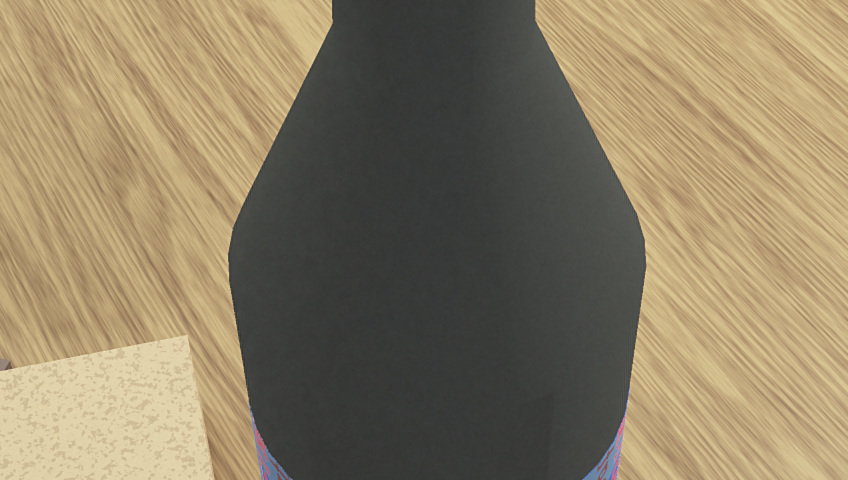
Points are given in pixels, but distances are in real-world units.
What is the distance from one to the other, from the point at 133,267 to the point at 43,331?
38mm

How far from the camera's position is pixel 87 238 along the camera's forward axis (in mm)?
534

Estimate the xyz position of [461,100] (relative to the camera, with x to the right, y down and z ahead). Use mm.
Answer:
(6, -21, 230)

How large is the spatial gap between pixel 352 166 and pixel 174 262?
298 mm

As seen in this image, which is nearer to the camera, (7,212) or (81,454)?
(81,454)

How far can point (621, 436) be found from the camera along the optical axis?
30.1 centimetres

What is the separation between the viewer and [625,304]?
0.867 ft

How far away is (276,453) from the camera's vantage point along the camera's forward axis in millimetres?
287

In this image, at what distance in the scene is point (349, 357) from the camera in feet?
0.825

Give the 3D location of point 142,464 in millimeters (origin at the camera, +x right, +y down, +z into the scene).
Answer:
(-79, 63, 429)

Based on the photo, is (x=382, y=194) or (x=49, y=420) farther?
(x=49, y=420)

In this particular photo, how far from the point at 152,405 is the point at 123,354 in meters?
0.022

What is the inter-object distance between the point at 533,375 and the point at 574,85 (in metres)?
0.344

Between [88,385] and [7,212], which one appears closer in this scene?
[88,385]

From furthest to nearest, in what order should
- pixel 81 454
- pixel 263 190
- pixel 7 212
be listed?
pixel 7 212 → pixel 81 454 → pixel 263 190

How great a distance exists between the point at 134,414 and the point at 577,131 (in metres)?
0.229

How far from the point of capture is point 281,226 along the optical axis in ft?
0.834

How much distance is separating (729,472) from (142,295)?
0.663 feet

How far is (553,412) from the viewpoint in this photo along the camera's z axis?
26.1 cm

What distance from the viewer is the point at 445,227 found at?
9.39 inches

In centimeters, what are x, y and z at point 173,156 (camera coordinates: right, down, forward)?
(-9.2, -3.1, 56.2)

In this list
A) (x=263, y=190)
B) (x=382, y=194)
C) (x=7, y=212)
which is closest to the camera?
(x=382, y=194)

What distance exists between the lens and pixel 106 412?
44.1 cm
